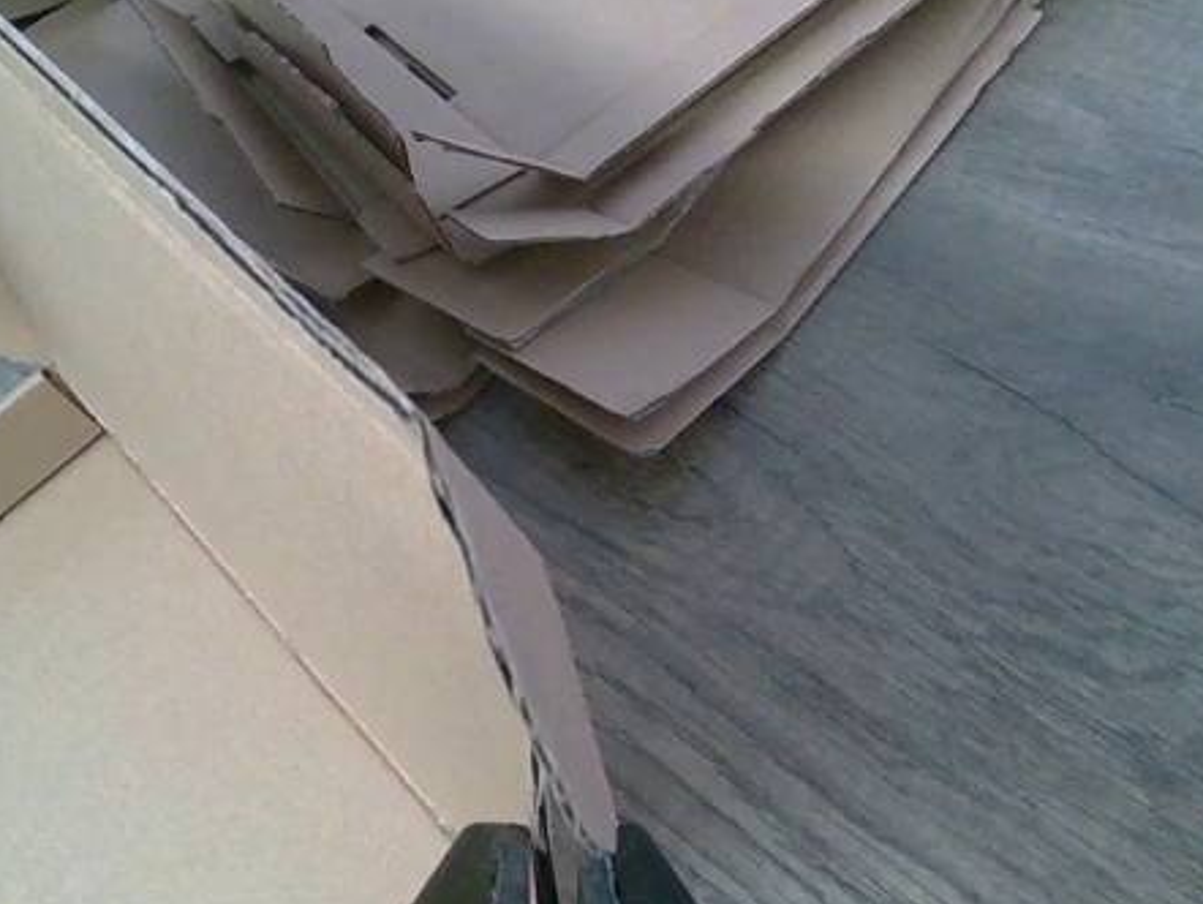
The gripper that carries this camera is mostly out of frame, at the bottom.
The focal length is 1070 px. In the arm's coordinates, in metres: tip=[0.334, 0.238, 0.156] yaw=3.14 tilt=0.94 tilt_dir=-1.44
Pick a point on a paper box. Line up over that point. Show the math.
Paper box: pixel (69, 785)
Going straight down, the gripper lands at: (551, 884)
Offset right in the image ≈ -0.146 m
Offset up in the image ≈ 0.046 m
Image right, in the arm's axes = (cos(yaw), sin(yaw)) = (cos(3.14), sin(3.14)) = (-1.000, 0.002)
Image up, in the arm's axes = (-sin(yaw), cos(yaw)) = (-0.002, -1.000)
Move = offset right × image right + offset up × image up = -0.146 × (-1.000, 0.002) + 0.046 × (-0.002, -1.000) = (0.146, -0.046) m
Target = tip + move = (0.334, 0.238) + (0.146, -0.046) = (0.480, 0.192) m
Length of the move = √(0.146² + (-0.046)²) = 0.153 m
Lined up before the move (within 0.02 m)? 0.153 ≥ 0.02, so no
